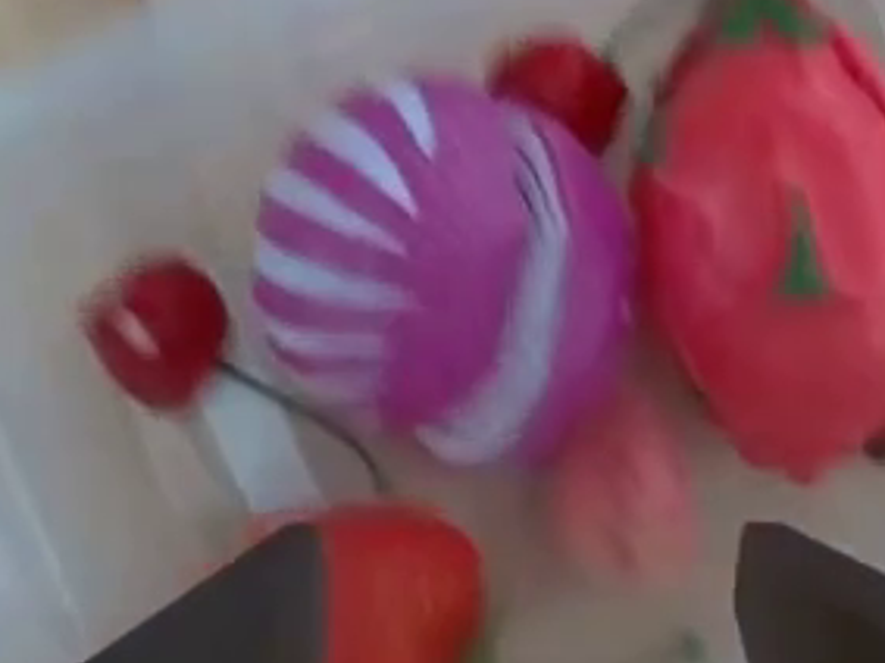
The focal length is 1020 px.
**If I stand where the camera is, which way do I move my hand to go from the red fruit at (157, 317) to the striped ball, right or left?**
Right

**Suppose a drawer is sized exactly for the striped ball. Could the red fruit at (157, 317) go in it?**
Yes

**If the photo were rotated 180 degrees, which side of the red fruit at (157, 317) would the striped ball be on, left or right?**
Left

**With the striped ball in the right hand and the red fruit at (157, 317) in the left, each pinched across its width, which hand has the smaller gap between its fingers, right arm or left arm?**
Left arm

